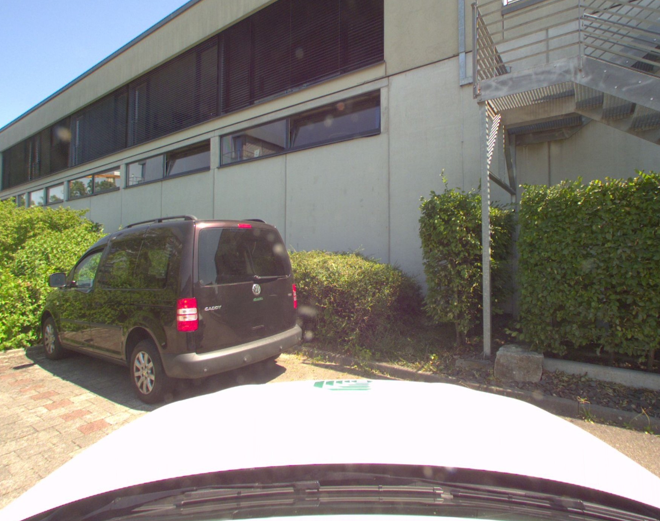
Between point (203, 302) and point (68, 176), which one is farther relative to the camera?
point (68, 176)

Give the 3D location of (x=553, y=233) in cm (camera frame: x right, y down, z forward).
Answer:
(233, -28, 375)

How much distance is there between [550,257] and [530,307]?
56cm

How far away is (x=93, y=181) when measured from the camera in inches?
629

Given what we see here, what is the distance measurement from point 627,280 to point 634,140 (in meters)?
1.93

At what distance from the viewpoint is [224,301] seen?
144 inches

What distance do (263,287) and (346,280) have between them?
5.09 ft

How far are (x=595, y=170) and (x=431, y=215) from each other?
297 centimetres

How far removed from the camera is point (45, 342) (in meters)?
5.28

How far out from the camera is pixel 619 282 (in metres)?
3.45

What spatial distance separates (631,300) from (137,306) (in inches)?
191

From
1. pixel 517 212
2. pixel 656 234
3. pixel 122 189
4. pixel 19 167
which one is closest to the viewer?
pixel 656 234

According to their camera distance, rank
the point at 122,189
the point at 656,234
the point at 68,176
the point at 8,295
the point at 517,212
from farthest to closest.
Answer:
the point at 68,176
the point at 122,189
the point at 8,295
the point at 517,212
the point at 656,234

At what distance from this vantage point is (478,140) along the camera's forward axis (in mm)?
4283

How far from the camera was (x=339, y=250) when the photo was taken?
818cm

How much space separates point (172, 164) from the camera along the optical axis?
41.9 feet

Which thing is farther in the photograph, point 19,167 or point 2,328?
point 19,167

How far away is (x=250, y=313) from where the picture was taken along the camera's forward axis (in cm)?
379

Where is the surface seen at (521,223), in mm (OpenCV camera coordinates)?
(2089, -397, 3917)

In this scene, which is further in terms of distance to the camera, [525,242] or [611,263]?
[525,242]

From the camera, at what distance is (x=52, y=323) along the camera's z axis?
526 cm

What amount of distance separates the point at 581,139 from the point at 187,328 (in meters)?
6.12

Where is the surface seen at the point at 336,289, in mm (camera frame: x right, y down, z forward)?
(90, 388, 5124)
